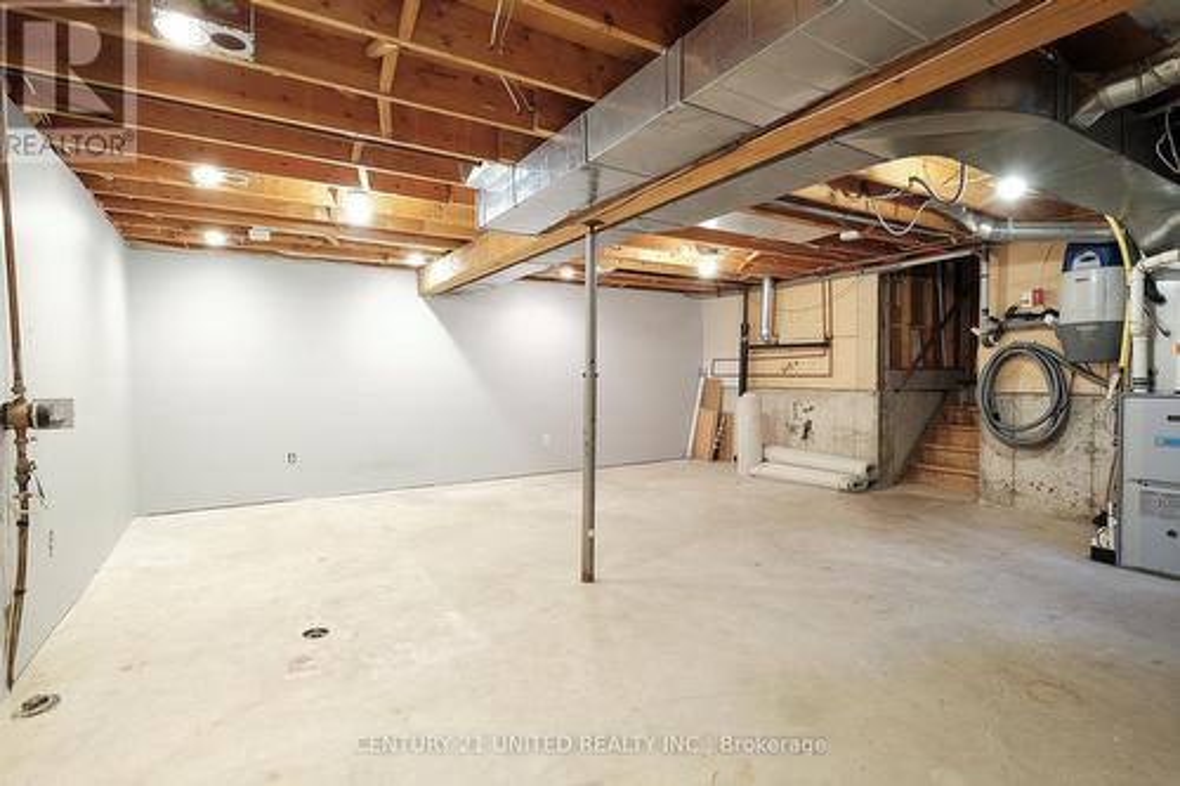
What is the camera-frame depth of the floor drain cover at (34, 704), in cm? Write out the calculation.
Edges: (14, 714), (60, 697)
Physical size parallel to the image plane ≈ 17.8 cm
Apparent size = √((60 - 14)² + (714 - 697)²) = 49 px
Focal length ≈ 580 px
Depth = focal length · physical size / apparent size = 580 · 17.8 / 49 = 210.7 cm
